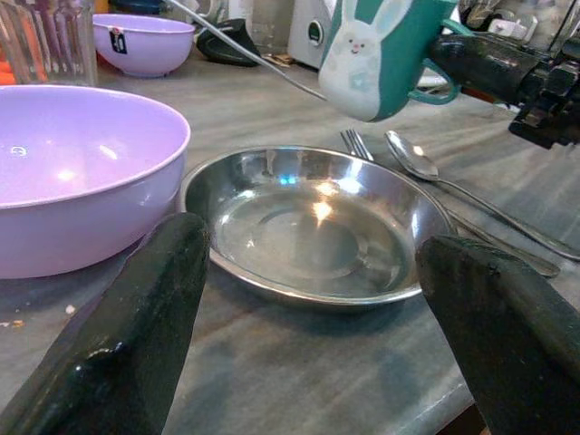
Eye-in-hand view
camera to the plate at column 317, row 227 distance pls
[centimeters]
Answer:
24.5
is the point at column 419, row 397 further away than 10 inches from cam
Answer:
Nope
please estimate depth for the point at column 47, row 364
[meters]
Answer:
0.054
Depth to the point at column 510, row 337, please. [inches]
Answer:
2.6
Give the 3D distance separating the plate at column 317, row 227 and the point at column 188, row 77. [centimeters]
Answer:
38.9
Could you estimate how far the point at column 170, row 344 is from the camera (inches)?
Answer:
2.7
